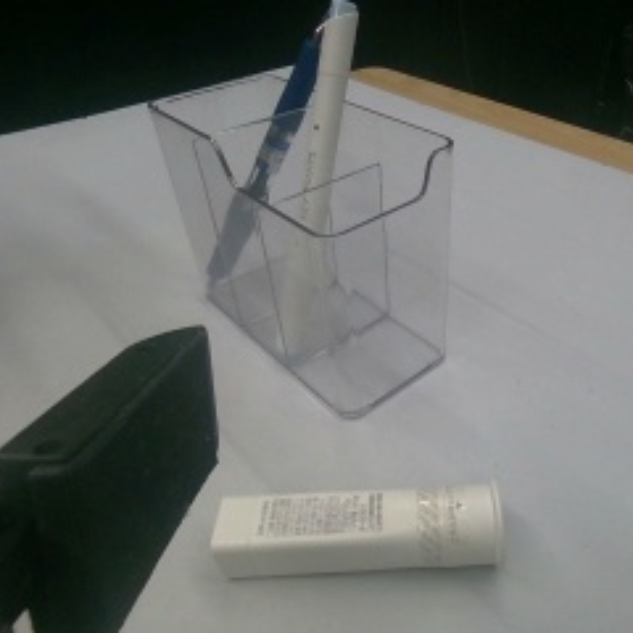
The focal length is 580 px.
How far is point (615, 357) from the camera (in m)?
0.261
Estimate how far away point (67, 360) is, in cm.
27.0
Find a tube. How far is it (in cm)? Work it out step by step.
Position in the image: (357, 526)
Endpoints: (211, 539), (501, 524)
Size in pixels = √((501 − 211)² + (539 − 524)²) = 290 px
True size ≈ 8.8 cm
Depth = focal length × true size / size in pixels = 580 × 8.8 / 290 = 17.6 cm
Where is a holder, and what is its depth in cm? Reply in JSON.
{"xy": [365, 304], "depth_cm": 20.8}
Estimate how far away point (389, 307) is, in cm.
21.8
